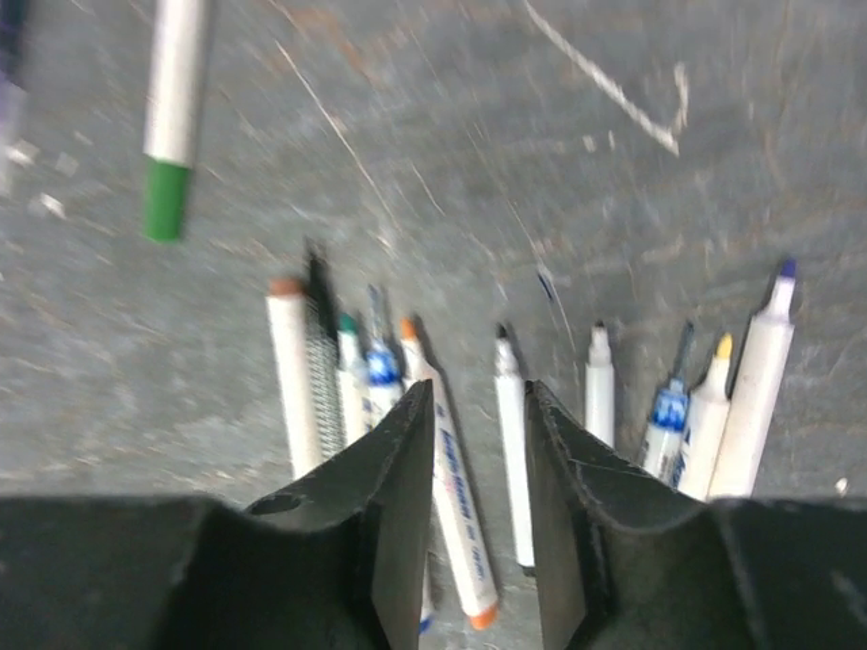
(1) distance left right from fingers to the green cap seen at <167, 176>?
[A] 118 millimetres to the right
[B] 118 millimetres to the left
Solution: [B] 118 millimetres to the left
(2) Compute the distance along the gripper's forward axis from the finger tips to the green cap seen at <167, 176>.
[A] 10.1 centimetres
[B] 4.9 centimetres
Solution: [A] 10.1 centimetres
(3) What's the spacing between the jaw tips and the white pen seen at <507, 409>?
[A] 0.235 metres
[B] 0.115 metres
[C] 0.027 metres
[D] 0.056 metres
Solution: [D] 0.056 metres
